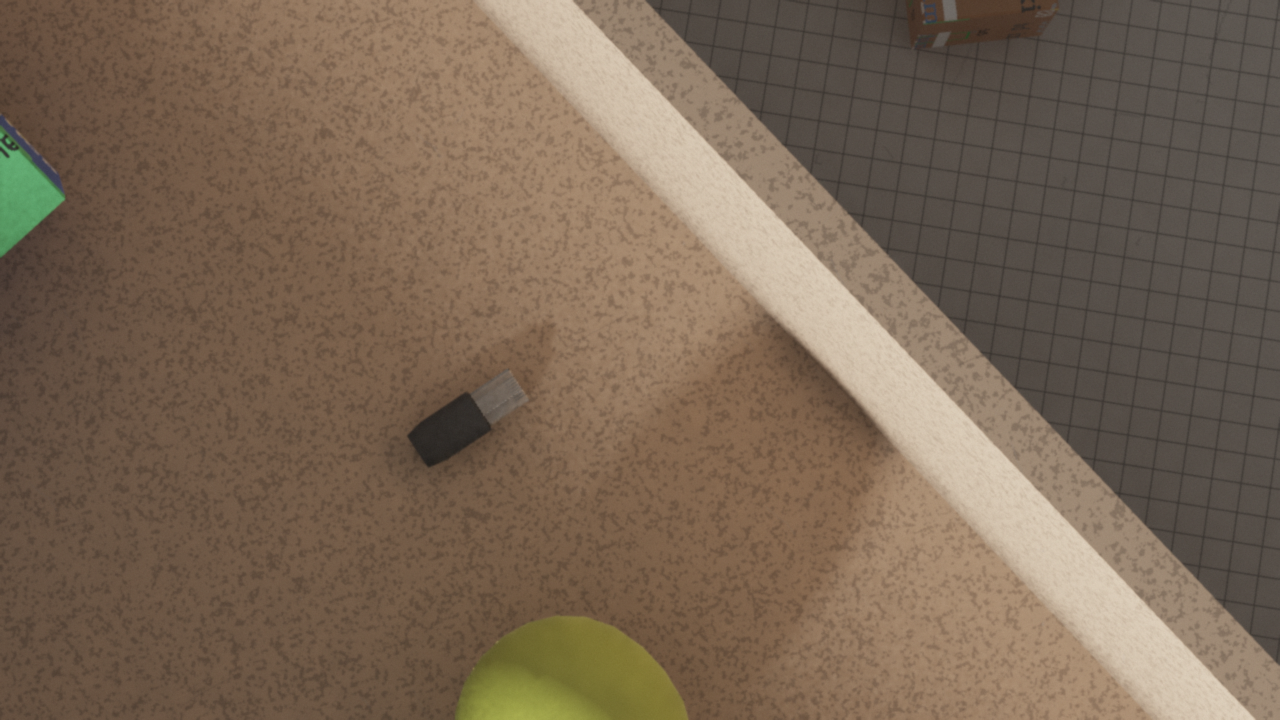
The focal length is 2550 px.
* **the spot at (877, 254) camera range:** 656 millimetres
* **the plug at (466, 419) depth:** 807 millimetres
* **depth of the spot at (834, 699):** 810 millimetres
* **the spot at (1097, 452) distance from lens:** 820 millimetres
* **the plug at (466, 419) to the spot at (810, 278) dist:** 159 millimetres
